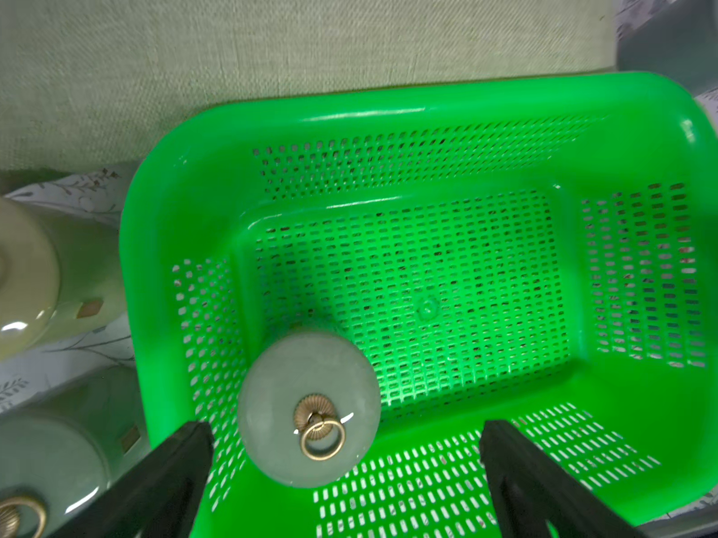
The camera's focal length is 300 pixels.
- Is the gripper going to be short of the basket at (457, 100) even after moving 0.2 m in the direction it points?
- No
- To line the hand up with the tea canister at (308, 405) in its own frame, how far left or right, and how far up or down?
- 0.024 m to the left, 0.044 m down
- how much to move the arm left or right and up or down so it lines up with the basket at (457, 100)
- 0.059 m to the right, 0.090 m up
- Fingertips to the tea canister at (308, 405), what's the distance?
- Around 0.069 m
